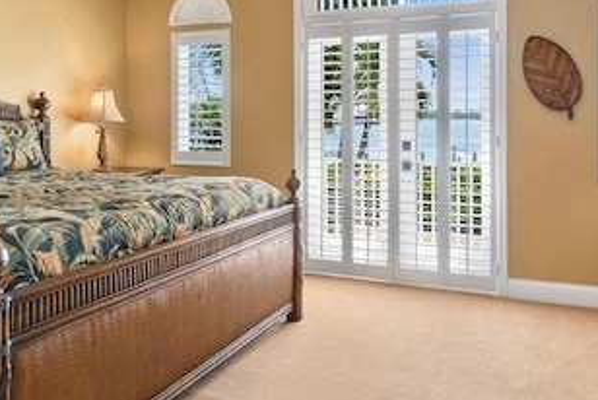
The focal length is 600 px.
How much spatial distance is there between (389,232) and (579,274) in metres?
1.38

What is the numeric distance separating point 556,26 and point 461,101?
83cm

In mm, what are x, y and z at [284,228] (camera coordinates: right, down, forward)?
(-75, 157, 3680)

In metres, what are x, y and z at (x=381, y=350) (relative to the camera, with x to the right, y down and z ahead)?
(0.47, 0.82, 3.40)

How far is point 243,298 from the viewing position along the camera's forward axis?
3.26 metres

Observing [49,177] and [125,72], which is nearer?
[49,177]

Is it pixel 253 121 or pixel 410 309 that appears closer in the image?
pixel 410 309

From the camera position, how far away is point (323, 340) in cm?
357

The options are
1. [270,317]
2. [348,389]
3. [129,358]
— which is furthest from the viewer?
[270,317]

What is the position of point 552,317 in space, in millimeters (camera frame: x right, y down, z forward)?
(1635, 745, 3829)

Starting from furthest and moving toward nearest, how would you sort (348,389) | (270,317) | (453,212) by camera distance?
(453,212) > (270,317) > (348,389)

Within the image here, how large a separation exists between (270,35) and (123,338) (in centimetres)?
315

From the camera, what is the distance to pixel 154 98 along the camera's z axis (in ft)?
18.3

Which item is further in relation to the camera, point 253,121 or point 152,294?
point 253,121

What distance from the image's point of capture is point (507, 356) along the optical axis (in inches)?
129

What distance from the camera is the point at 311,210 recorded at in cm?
493

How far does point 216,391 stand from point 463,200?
2.24m

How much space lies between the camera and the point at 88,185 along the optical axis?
137 inches

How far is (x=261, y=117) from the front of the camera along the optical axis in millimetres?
5041

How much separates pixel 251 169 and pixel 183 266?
2.44m

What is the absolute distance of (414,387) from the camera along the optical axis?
2945mm

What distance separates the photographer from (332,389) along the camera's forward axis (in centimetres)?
295

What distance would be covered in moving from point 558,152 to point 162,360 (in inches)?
112
